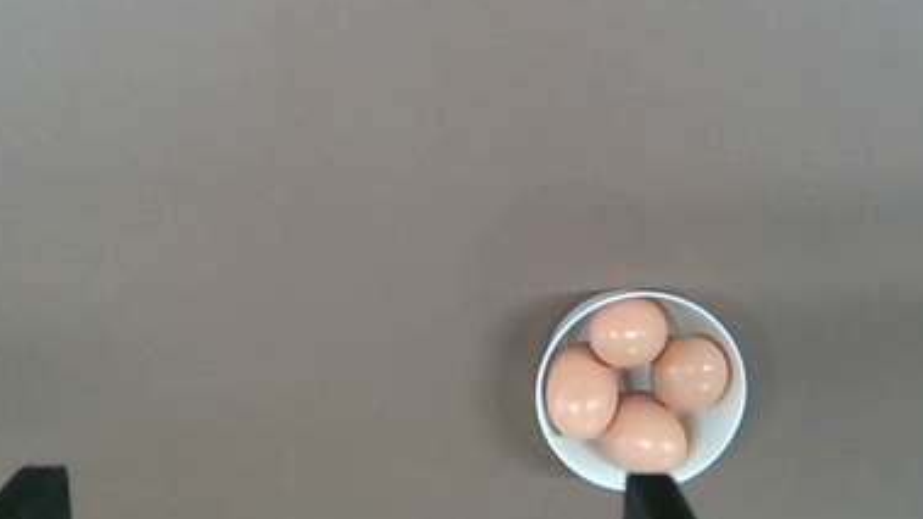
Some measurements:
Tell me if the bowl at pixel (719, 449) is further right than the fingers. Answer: yes
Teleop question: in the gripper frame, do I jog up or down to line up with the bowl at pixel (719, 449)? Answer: down
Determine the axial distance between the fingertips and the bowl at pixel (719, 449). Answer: about 0.349 m
